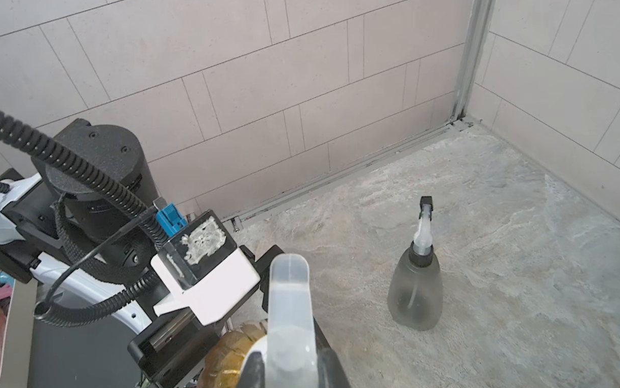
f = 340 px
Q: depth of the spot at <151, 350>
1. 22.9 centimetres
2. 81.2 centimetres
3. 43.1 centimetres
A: 1
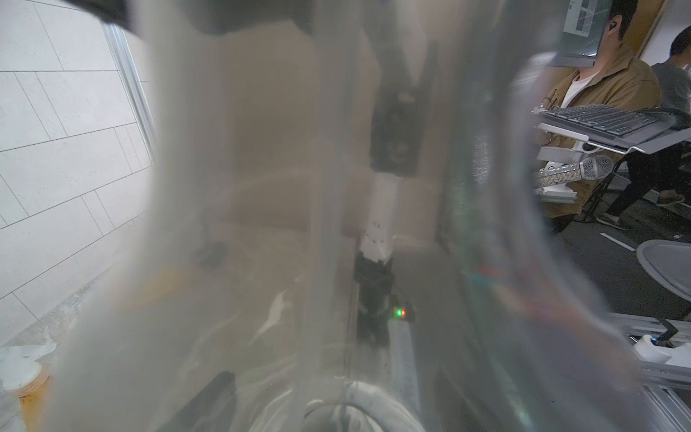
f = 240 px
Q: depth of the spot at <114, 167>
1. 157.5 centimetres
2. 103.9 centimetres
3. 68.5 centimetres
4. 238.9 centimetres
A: 3
